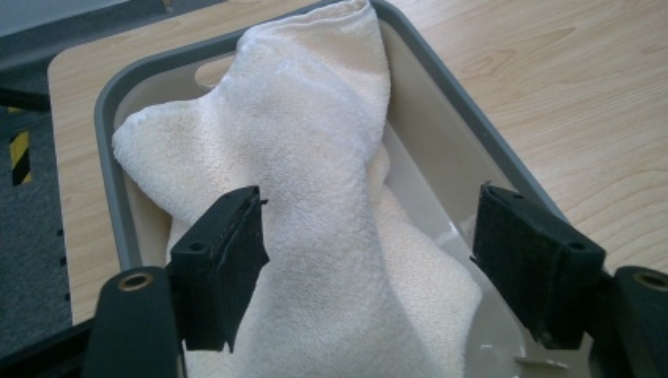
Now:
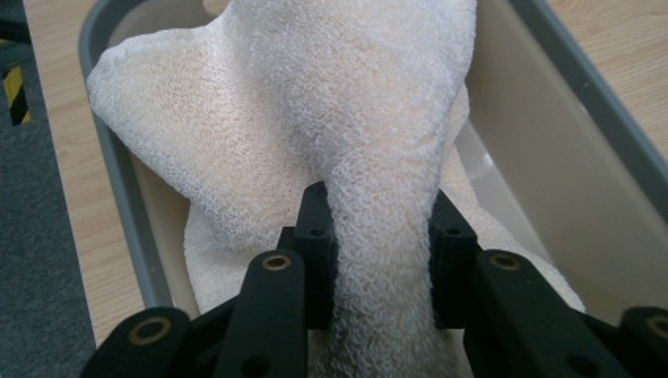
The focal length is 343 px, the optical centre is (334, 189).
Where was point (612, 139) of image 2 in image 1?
[509, 174]
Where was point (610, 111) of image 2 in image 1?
[504, 152]
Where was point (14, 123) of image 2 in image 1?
[15, 183]
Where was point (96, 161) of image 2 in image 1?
[96, 206]
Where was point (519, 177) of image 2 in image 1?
[459, 212]
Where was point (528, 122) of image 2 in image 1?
[457, 165]
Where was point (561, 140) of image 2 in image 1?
[480, 178]
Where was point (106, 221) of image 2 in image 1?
[99, 258]
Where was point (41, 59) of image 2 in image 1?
[58, 122]
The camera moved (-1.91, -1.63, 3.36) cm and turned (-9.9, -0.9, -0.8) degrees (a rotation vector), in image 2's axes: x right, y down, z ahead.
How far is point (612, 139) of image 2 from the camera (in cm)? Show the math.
Same point in image 1: (509, 174)
Lens distortion: small
Without the rotation = (509, 174) rotated by (9.9, 0.9, 0.8) degrees = (520, 116)
Disparity in x = 520 - 612 = -92 px
Pixels from centre = 520 - 334 = 186 px
Depth = (focal length * move right - pixels from centre * move ahead) / disparity = (343 * (-1.91) - 186 * 3.36) / (-92) = (-655.13 - 624.96) / (-92) = -1280.09 / (-92) = 13.9 cm
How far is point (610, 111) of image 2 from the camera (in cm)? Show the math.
Same point in image 1: (504, 152)
Lens distortion: small
Without the rotation = (504, 152) rotated by (9.9, 0.9, 0.8) degrees = (518, 92)
Disparity in x = 518 - 610 = -92 px
Pixels from centre = 518 - 334 = 184 px
Depth = (focal length * move right - pixels from centre * move ahead) / disparity = (343 * (-1.91) - 184 * 3.36) / (-92) = (-655.13 - 618.24) / (-92) = -1273.37 / (-92) = 13.8 cm
